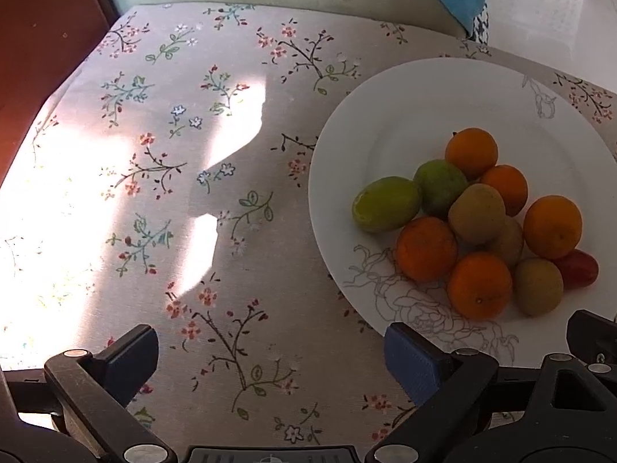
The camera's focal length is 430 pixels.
What's the actual width across the green fruit located at 390,202? Tell me briefly.
=> Looks like 3.5 centimeters.
Camera distance of the orange located at 425,249? Tell me briefly.
=> The camera is 19.3 centimeters from the orange located at 425,249.
From the camera's point of view, is the white plate located at 400,117 or the green fruit located at 390,202 farther away? Tell me briefly.
=> It would be the white plate.
